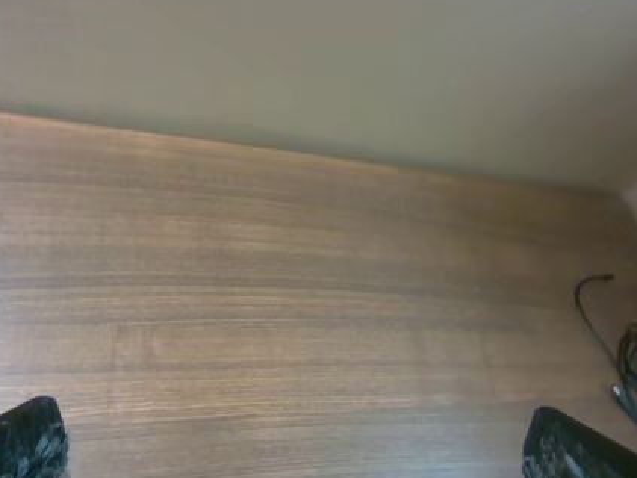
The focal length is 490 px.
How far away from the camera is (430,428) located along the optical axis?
0.590m

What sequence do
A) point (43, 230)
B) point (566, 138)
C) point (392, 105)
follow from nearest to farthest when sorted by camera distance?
point (43, 230) < point (392, 105) < point (566, 138)

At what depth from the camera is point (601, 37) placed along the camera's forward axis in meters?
0.659

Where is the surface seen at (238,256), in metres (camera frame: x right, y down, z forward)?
(-0.102, 0.022, 0.619)

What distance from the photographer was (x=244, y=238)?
63.5cm

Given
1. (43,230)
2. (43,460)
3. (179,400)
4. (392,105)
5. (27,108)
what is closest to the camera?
(43,460)

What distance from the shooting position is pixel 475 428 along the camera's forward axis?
613 millimetres

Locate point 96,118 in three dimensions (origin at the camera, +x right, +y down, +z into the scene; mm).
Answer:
(-299, -161, 651)

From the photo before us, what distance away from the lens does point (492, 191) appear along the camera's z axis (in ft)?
2.858

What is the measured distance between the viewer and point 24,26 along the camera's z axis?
525 millimetres

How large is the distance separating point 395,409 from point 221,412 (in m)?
0.211

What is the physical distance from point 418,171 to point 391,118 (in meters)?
0.127

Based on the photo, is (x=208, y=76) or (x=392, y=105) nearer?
(x=208, y=76)

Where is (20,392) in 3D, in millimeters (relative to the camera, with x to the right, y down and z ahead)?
(-285, 147, 453)

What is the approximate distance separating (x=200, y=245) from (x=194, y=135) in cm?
18.4

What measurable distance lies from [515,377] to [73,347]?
56.0 centimetres

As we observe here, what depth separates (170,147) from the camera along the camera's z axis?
2.194 ft

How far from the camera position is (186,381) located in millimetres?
515

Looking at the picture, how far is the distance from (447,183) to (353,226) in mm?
220

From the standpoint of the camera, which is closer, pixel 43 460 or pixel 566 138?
pixel 43 460

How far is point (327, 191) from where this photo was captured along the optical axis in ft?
2.399

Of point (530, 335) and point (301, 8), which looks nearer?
point (301, 8)

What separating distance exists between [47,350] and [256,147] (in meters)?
0.392
